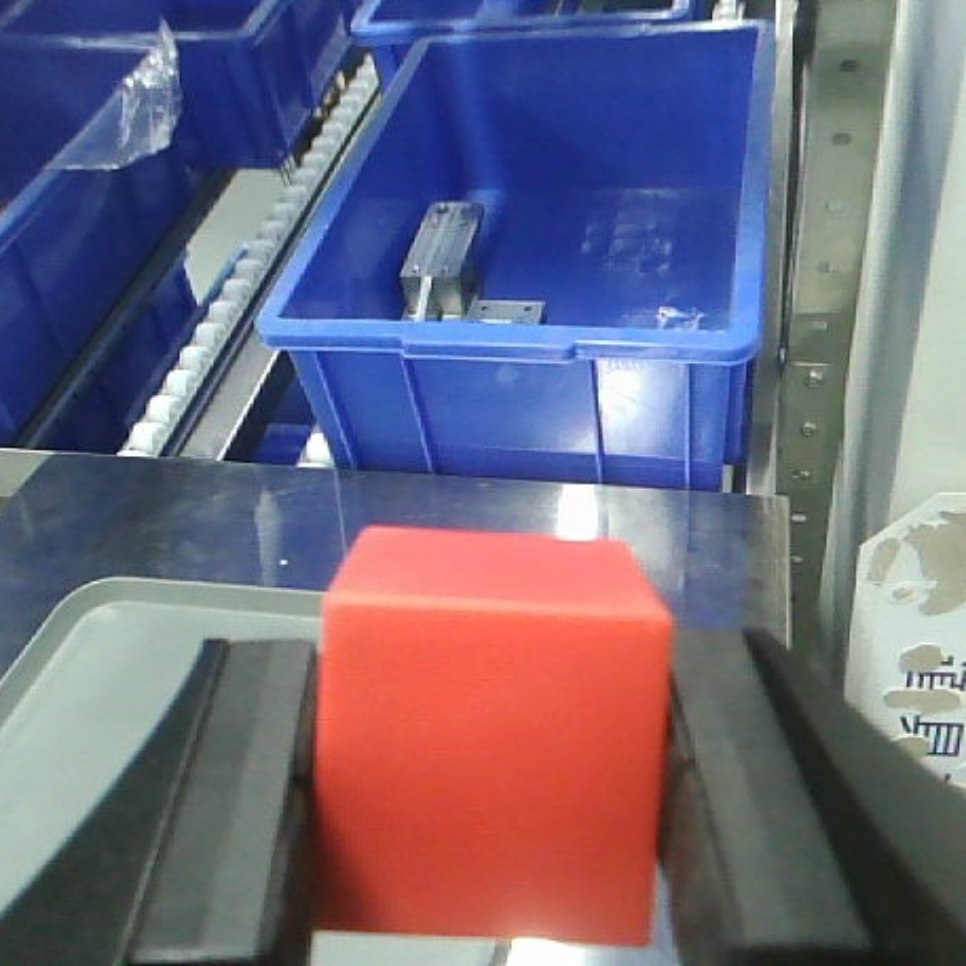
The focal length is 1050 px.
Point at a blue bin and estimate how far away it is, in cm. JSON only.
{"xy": [618, 178], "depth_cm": 108.2}
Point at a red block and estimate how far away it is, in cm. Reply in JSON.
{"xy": [495, 664], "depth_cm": 10.4}
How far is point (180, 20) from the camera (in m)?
1.50
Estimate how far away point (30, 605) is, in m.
0.73
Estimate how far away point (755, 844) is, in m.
0.09
